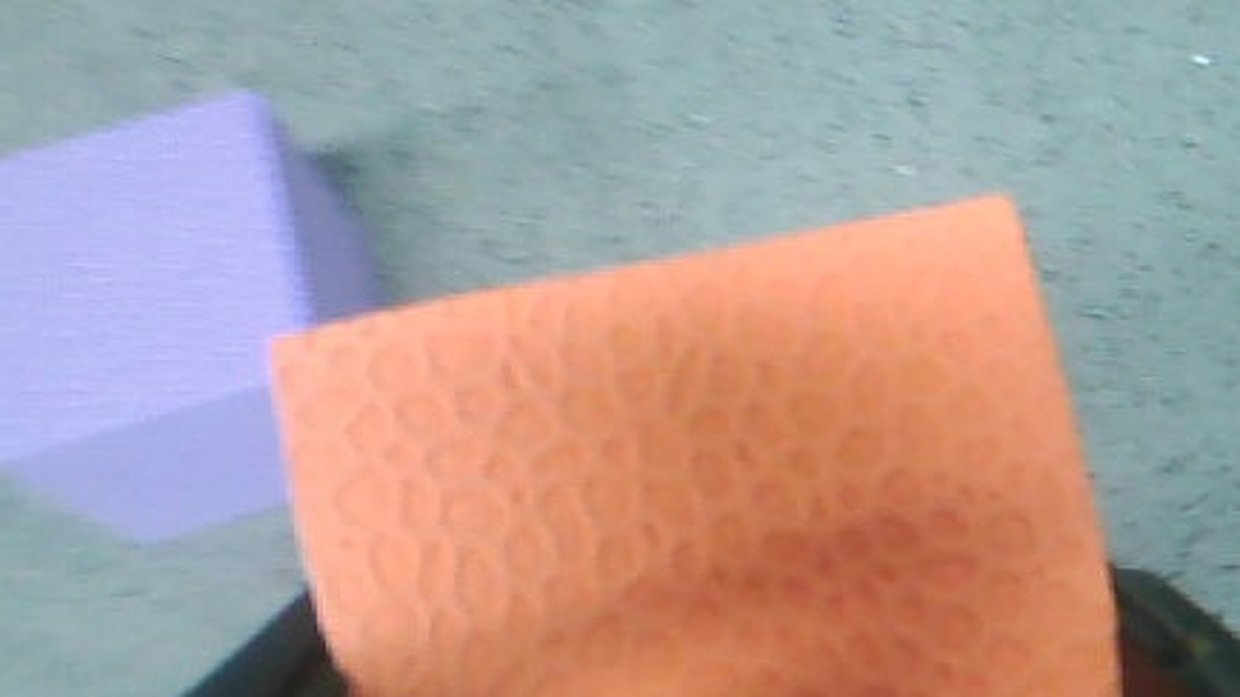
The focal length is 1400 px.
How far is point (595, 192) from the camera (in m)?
0.318
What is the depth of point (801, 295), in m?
0.105
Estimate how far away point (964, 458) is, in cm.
10.4
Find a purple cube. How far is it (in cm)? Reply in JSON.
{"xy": [141, 252], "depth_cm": 25.4}
